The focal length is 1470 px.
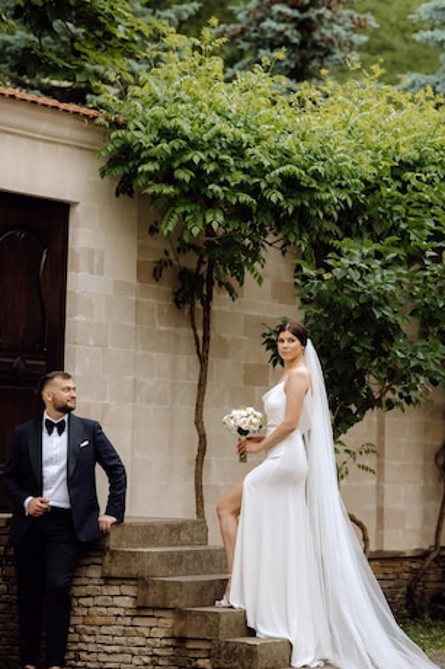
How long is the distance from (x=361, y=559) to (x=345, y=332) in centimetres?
228

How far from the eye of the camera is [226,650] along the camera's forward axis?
8.98 m

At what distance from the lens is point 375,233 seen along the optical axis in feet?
39.8

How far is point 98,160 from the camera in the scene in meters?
11.1

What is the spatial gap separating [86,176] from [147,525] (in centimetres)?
283

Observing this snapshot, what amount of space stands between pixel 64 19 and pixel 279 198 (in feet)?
10.8

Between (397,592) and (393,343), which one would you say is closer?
(393,343)

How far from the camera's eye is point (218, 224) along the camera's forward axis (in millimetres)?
11150

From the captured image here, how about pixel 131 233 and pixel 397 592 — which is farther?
pixel 397 592

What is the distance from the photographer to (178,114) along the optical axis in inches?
433

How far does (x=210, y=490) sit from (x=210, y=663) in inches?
113

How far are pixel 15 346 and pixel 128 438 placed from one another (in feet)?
3.95

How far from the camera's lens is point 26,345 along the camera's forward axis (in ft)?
34.8

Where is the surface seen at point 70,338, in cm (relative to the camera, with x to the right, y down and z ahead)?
(-112, 3, 1083)

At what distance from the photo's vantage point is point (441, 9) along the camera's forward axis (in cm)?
2250

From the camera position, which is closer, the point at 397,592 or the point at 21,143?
the point at 21,143

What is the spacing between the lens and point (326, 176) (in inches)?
450

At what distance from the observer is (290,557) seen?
9.27 metres

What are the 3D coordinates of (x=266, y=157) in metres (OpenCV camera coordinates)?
(0.33, -1.33, 11.03)

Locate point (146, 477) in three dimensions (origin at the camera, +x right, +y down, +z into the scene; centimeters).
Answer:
(-59, 110, 1132)

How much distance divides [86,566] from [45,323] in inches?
80.6
